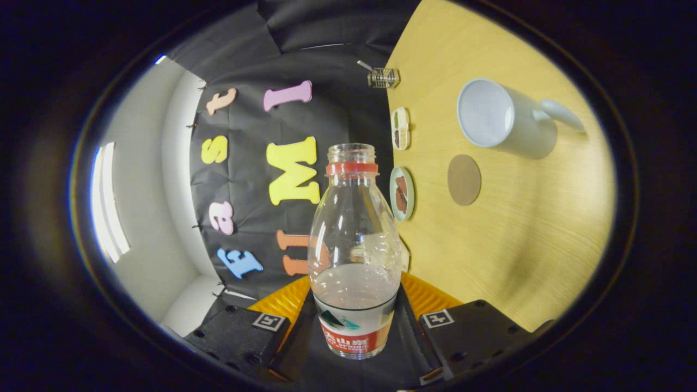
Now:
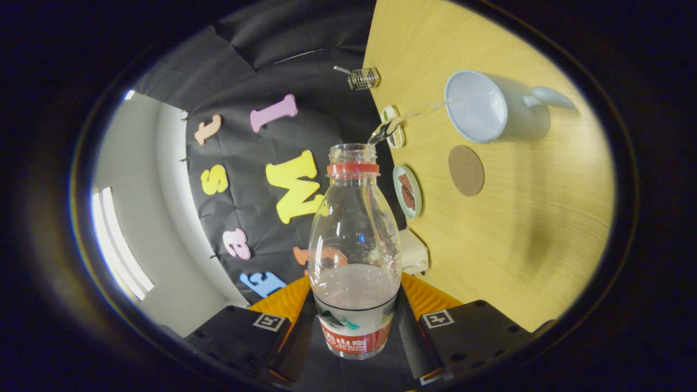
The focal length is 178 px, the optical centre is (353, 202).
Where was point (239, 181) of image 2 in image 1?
[239, 155]
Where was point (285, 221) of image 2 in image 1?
[275, 202]
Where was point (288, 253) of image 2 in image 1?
[271, 235]
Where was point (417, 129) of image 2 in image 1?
[424, 133]
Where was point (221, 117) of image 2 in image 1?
[237, 91]
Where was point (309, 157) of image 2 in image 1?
[312, 143]
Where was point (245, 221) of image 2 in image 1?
[235, 195]
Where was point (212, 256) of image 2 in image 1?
[194, 226]
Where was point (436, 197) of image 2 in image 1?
[429, 202]
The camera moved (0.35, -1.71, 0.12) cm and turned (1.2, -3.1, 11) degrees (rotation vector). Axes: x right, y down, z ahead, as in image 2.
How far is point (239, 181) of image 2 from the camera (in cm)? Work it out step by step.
Match in image 1: (239, 155)
Lens distortion: too large to triangulate
Depth: about 87.9 cm
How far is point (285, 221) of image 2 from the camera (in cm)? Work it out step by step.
Match in image 1: (275, 202)
Lens distortion: small
With the camera's turn undone = (275, 202) rotated by (-1.2, 3.1, -11) degrees = (288, 219)
Disparity in x = 288 - 285 = 3 px, too small to triangulate
Depth: about 90.7 cm
